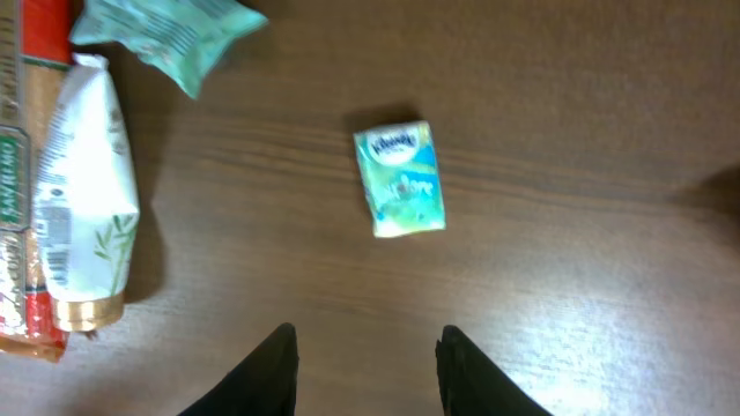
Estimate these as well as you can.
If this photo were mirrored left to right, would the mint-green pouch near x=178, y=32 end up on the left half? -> no
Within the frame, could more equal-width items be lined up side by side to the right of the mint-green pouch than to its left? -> yes
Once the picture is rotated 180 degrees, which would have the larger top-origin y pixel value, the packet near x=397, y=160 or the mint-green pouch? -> the mint-green pouch
